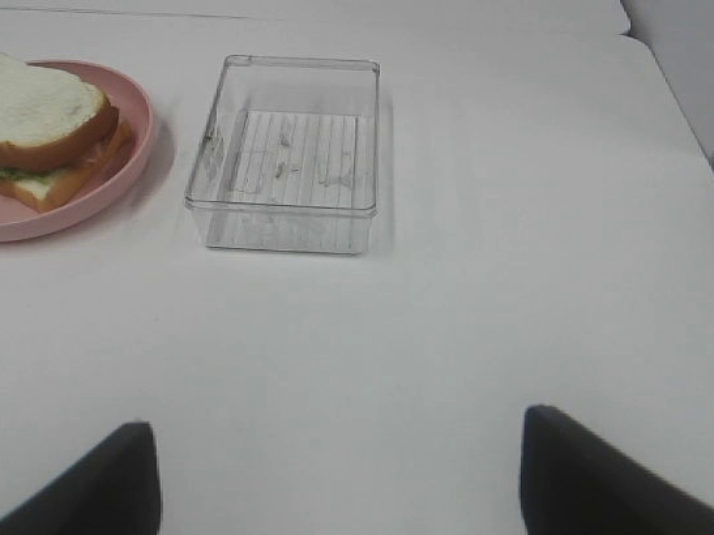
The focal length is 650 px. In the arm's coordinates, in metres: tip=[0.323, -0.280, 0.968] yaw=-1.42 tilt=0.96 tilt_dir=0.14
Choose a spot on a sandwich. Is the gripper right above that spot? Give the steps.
Sandwich: pixel (21, 131)
Going straight down, the gripper lands: below the picture
Offset right in the picture ≈ -0.214 m
Offset up in the picture ≈ 0.325 m
Picture right, in the arm's axes = (cos(yaw), sin(yaw)) = (cos(-1.42), sin(-1.42)) = (0.150, -0.989)
Picture up, in the arm's axes = (-sin(yaw), cos(yaw)) = (0.989, 0.150)
Move = offset right * picture right + offset up * picture up = -0.214 * (0.150, -0.989) + 0.325 * (0.989, 0.150) = (0.289, 0.260) m
New position = tip + move = (0.323, -0.280) + (0.289, 0.260) = (0.612, -0.020) m
Length of the move = sqrt(0.289^2 + 0.260^2) = 0.389 m
Lined up (within 0.02 m)? 0.389 >= 0.02, so no
